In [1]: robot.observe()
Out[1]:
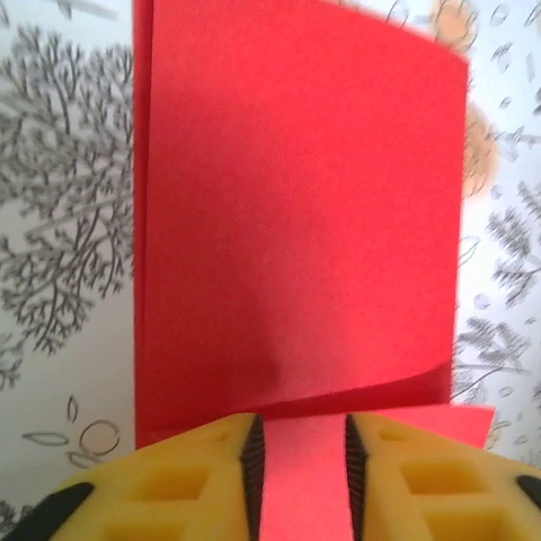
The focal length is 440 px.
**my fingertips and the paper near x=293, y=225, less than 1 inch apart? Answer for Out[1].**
no

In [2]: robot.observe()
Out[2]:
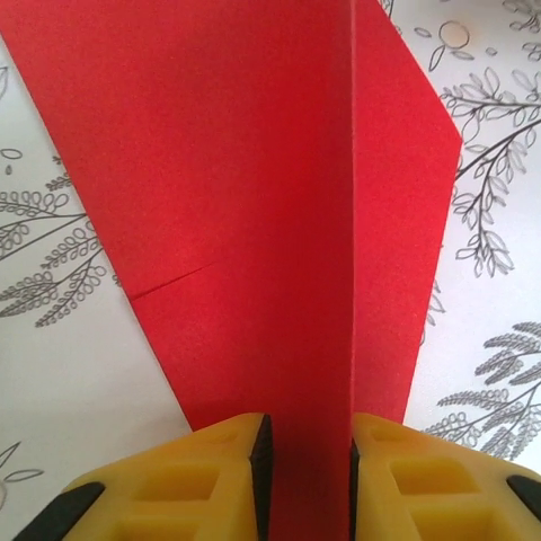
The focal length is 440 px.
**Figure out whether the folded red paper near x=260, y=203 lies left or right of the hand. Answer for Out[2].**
left

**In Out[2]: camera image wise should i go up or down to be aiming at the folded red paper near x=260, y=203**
up

